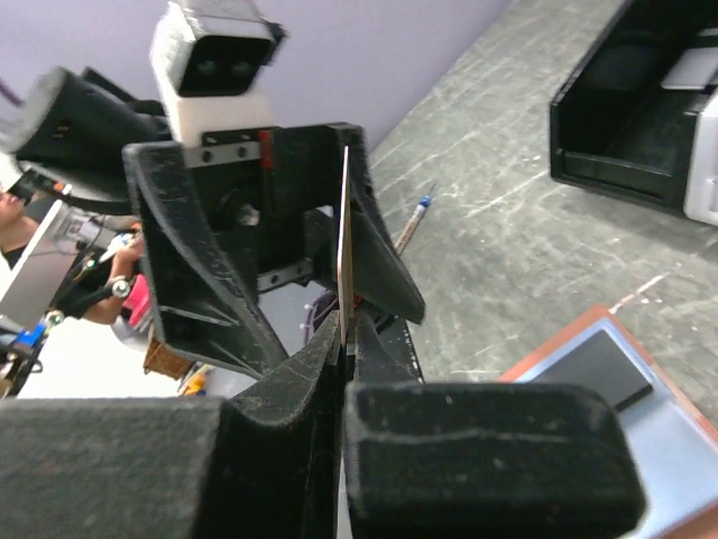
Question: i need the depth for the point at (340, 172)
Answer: Roughly 25.7 cm from the viewpoint.

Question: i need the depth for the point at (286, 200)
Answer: Roughly 23.4 cm from the viewpoint.

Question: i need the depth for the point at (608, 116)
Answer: Roughly 37.2 cm from the viewpoint.

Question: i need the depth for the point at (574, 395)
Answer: Roughly 3.4 cm from the viewpoint.

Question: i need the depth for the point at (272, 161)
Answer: Roughly 22.7 cm from the viewpoint.

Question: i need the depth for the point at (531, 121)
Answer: Roughly 48.6 cm from the viewpoint.

